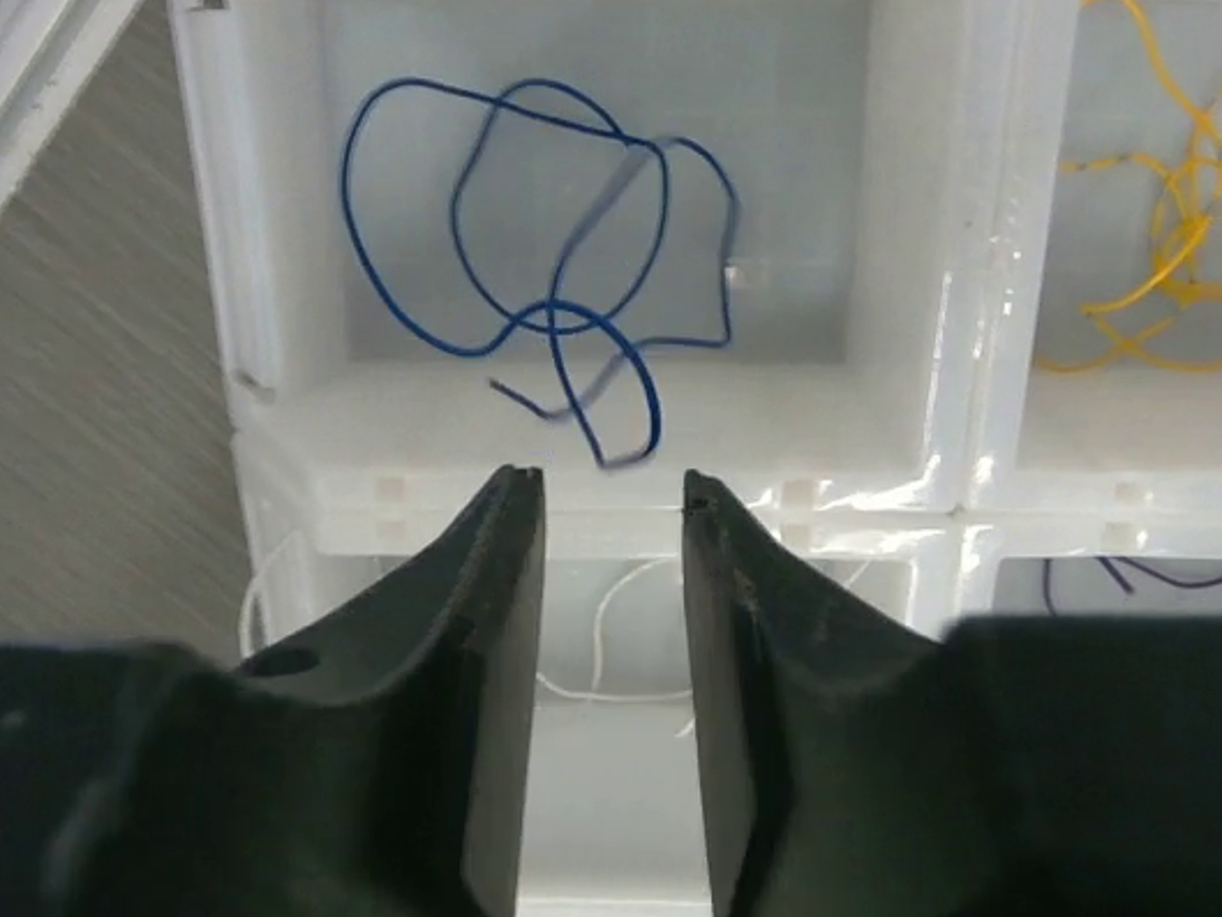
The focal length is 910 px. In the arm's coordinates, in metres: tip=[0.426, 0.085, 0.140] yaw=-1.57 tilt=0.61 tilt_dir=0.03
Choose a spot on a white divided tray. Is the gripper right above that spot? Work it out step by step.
White divided tray: pixel (1010, 239)
Where the gripper would land: (621, 333)
Error right in the picture: about 0.077 m
Error up in the picture: about 0.038 m
Picture right, in the arm's axes = (cos(yaw), sin(yaw)) = (cos(-1.57), sin(-1.57)) = (0.001, -1.000)
Picture up, in the arm's axes = (-sin(yaw), cos(yaw)) = (1.000, 0.001)
Move = error right * picture right + error up * picture up = 0.077 * (0.001, -1.000) + 0.038 * (1.000, 0.001) = (0.038, -0.077) m
Target = tip + move = (0.426, 0.085) + (0.038, -0.077) = (0.464, 0.008) m
Length of the move = sqrt(0.038^2 + (-0.077)^2) = 0.086 m
Lined up (within 0.02 m)? 0.086 >= 0.02, so no
